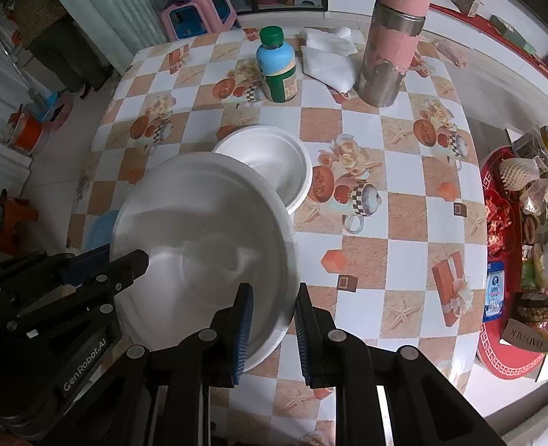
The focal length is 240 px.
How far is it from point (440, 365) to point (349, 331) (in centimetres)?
16.0

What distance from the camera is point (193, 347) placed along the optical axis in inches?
2.71

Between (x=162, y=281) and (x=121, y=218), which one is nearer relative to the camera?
(x=121, y=218)

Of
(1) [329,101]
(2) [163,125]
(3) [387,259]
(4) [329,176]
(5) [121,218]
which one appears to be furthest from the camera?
(2) [163,125]

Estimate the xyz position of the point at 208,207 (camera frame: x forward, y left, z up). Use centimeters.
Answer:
(15.4, 4.3, 1.1)

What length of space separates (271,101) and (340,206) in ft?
0.656

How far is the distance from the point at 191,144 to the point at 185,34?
4.563 feet

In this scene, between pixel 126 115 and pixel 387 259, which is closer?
pixel 387 259

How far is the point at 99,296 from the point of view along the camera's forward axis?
9.1 cm

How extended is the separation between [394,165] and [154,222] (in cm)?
30.8

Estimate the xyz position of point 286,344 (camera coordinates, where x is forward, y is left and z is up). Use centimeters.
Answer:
(27.2, -1.6, -15.3)

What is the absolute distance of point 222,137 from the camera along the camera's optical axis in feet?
1.127

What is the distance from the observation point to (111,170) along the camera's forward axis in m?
0.357

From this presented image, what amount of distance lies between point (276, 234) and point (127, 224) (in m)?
0.108

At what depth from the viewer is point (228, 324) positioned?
85mm

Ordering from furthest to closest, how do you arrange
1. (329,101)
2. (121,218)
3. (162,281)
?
1. (329,101)
2. (162,281)
3. (121,218)

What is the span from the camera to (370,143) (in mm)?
313

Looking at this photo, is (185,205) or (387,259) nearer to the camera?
(185,205)

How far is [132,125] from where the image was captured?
0.374 meters

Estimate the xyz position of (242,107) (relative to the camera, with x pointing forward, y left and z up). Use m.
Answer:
(0.351, 0.050, 0.187)

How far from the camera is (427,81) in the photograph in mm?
321

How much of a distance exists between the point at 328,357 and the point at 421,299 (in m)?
0.266

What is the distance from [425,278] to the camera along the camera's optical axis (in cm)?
26.5
